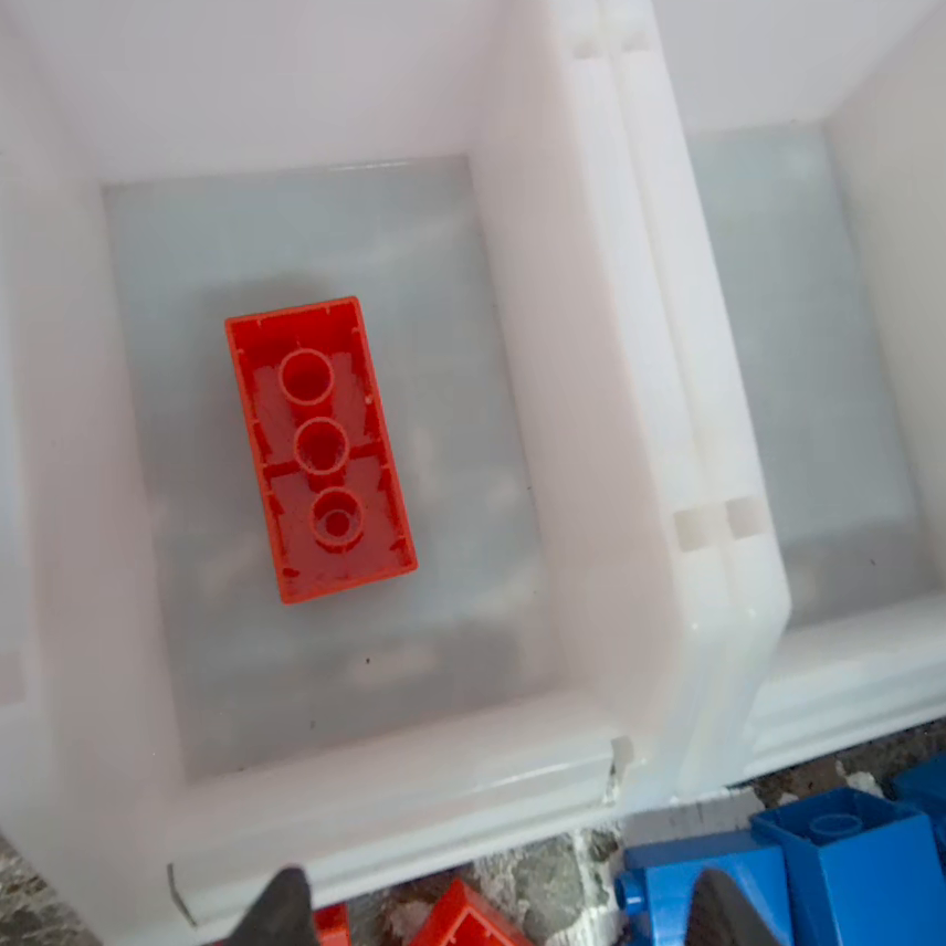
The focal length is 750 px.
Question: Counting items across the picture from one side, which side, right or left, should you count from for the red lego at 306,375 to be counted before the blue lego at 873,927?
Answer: left

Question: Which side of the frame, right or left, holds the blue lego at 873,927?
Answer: right

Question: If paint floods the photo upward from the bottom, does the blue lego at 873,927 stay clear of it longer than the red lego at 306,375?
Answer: no

